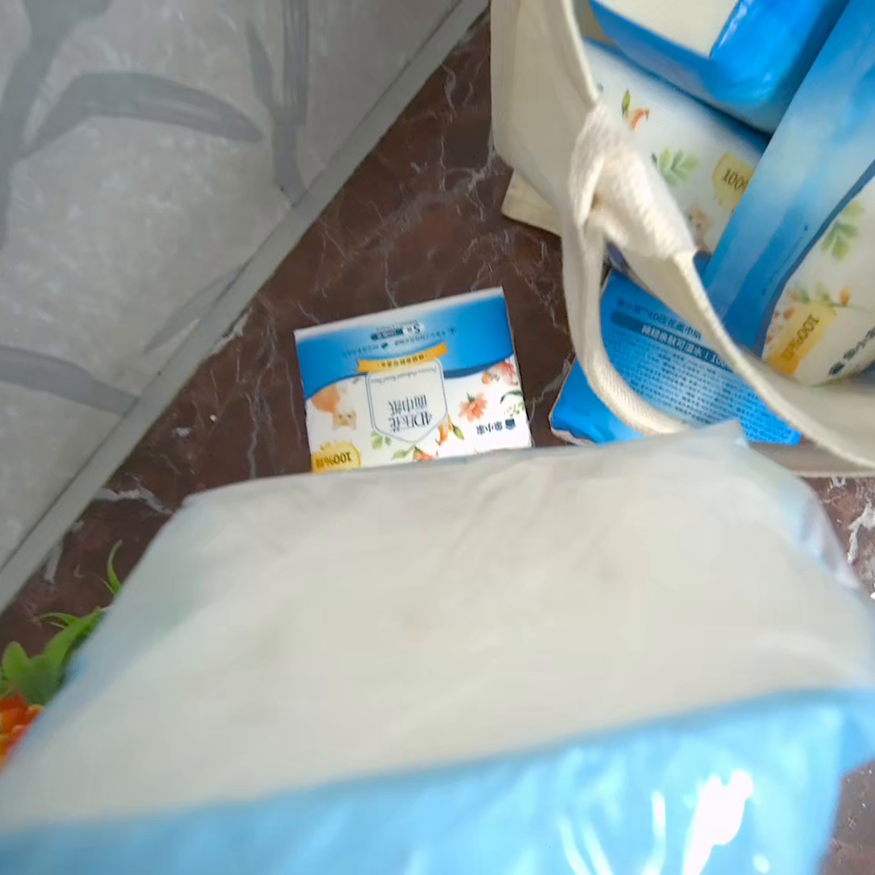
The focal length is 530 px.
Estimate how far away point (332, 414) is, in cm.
30.8
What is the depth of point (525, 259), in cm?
38.4
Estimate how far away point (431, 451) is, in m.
0.303
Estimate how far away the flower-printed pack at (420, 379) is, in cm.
31.2
